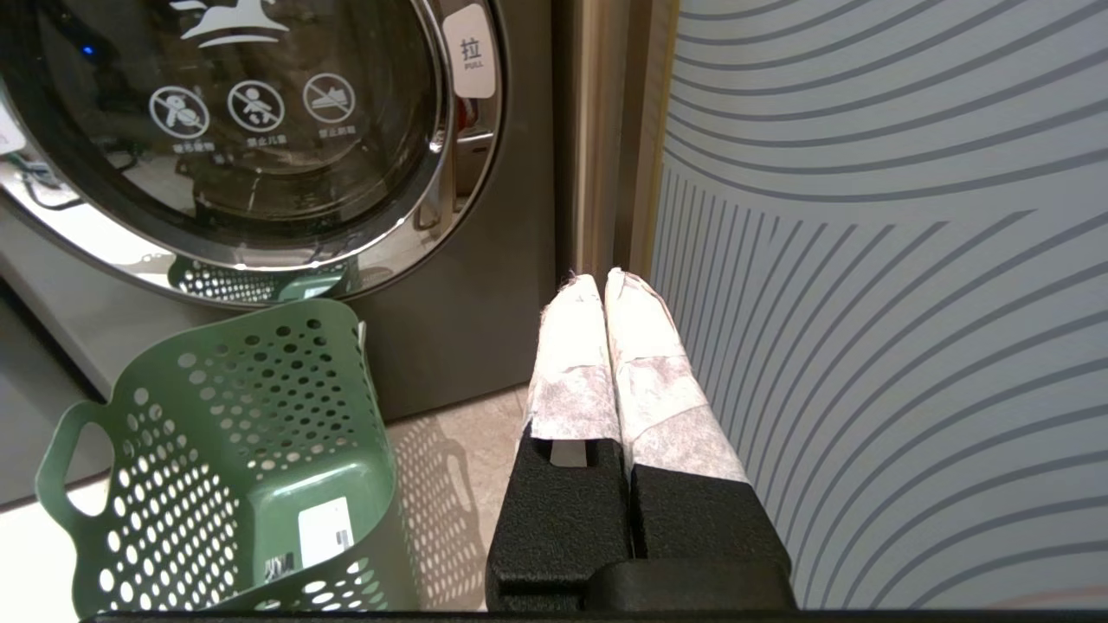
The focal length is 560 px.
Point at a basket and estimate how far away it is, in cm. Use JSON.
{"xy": [250, 450], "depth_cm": 82.0}
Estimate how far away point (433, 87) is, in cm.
63.4
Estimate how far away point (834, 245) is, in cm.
24.0
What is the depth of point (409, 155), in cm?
67.8
